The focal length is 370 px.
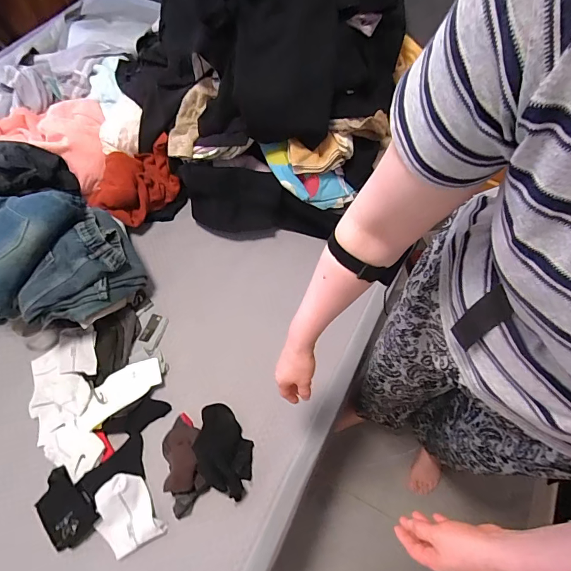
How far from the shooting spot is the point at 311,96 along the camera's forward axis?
3.317ft

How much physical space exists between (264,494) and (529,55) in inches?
32.08

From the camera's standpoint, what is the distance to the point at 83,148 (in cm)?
109.1

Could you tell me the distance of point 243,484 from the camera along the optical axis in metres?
0.779

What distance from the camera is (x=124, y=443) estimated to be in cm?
81.4

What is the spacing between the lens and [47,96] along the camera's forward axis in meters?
1.420

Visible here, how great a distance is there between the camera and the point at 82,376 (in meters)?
0.850

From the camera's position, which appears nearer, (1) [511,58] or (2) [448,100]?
(1) [511,58]

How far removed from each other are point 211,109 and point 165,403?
723mm

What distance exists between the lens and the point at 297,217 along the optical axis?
1057 mm

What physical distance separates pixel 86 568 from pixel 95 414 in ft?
0.928

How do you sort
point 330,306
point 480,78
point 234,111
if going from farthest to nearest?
point 234,111 → point 330,306 → point 480,78

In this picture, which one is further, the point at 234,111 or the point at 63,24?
the point at 63,24

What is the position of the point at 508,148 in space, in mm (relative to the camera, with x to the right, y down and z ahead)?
(150, -93, 250)

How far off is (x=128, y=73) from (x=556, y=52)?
1283 mm

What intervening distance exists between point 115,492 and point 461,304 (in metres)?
0.749

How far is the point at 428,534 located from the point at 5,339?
105.1cm

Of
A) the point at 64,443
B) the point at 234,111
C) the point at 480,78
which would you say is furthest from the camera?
the point at 234,111

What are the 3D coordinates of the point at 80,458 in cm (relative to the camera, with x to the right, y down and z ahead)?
(-43.5, 36.7, 78.6)

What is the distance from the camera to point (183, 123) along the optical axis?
3.455ft

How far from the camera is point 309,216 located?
41.76 inches

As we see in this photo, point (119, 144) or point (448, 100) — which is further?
point (119, 144)

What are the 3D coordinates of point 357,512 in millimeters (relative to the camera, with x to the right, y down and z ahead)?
(253, 794, 1296)
